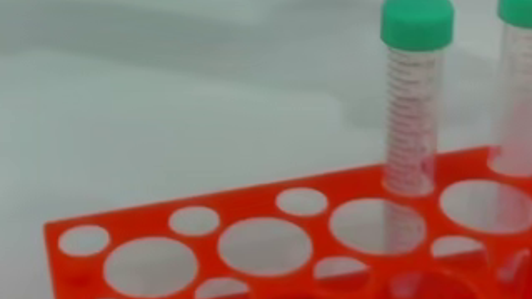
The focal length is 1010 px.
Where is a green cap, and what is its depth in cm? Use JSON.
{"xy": [416, 17], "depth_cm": 30.5}
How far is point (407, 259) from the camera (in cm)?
31.8
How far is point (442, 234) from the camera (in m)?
0.325
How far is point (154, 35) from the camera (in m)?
0.580
